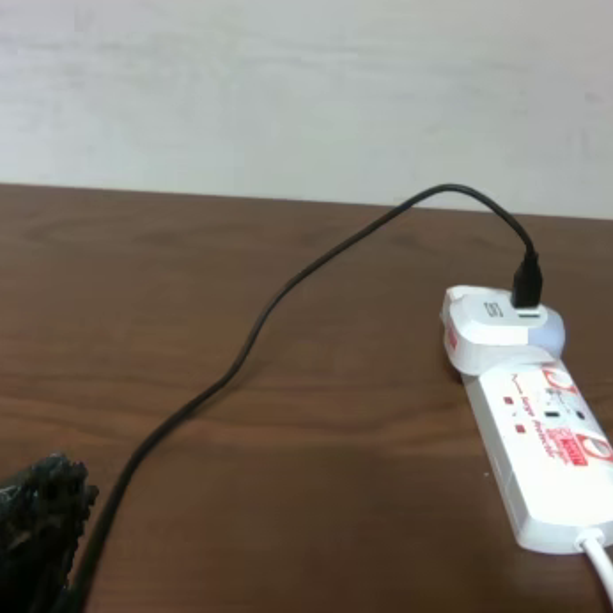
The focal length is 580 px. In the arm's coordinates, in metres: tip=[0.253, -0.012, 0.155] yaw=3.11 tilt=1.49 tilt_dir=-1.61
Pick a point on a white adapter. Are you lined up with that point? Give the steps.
White adapter: at (573, 500)
Going straight down, the gripper lands: below the image
Offset right in the image ~ 0.114 m
Offset up in the image ~ 0.125 m
Image right, in the arm's axes = (cos(yaw), sin(yaw)) = (cos(3.11), sin(3.11)) = (-1.000, 0.032)
Image up, in the arm's axes = (-sin(yaw), cos(yaw)) = (-0.032, -1.000)
Move = offset right * image right + offset up * image up = 0.114 * (-1.000, 0.032) + 0.125 * (-0.032, -1.000) = (-0.118, -0.121) m
Target = tip + move = (0.253, -0.012) + (-0.118, -0.121) = (0.135, -0.133) m
Length of the move = sqrt((-0.118)**2 + (-0.121)**2) = 0.169 m
Lined up (within 0.02 m)? 0.169 >= 0.02, so no
